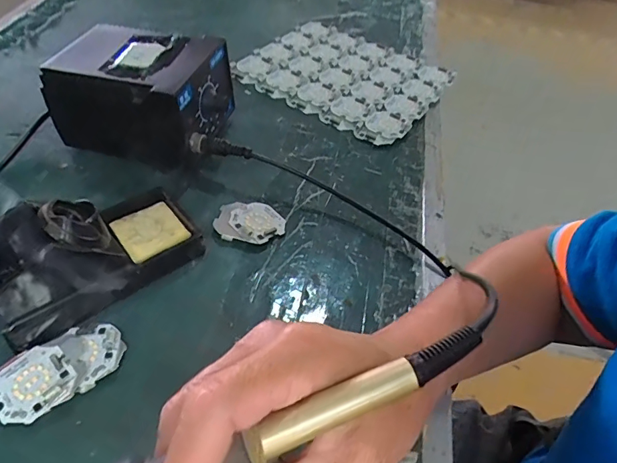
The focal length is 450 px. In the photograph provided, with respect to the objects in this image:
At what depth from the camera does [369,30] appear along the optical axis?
0.680 metres

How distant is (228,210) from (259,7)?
0.429m

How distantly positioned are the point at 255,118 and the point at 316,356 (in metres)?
0.397

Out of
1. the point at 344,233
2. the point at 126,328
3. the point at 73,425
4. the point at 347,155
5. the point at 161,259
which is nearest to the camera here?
the point at 73,425

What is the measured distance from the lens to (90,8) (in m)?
0.656

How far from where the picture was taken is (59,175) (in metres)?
0.427

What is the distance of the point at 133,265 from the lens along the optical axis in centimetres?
34.9

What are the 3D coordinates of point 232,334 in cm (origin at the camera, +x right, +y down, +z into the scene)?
(-5.7, 7.7, 33.6)

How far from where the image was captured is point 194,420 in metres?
0.139

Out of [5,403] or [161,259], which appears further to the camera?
[161,259]

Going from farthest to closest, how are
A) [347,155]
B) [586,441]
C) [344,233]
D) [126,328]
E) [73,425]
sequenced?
[347,155], [344,233], [126,328], [73,425], [586,441]

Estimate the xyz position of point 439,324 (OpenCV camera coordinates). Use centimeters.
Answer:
(6.8, 4.8, 23.4)

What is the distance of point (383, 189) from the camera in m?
0.456

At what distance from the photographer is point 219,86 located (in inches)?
17.74

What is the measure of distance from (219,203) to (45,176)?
0.169 metres

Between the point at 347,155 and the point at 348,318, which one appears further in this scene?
the point at 347,155

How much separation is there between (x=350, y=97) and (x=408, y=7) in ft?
1.029

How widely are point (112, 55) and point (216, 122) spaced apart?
0.111 metres

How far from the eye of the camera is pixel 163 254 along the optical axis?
1.191 feet

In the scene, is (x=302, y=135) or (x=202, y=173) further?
(x=302, y=135)

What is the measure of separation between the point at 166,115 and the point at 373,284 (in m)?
0.232

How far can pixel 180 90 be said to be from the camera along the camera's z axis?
38.5cm

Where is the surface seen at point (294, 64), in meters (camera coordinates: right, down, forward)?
(-0.018, -0.218, 0.585)
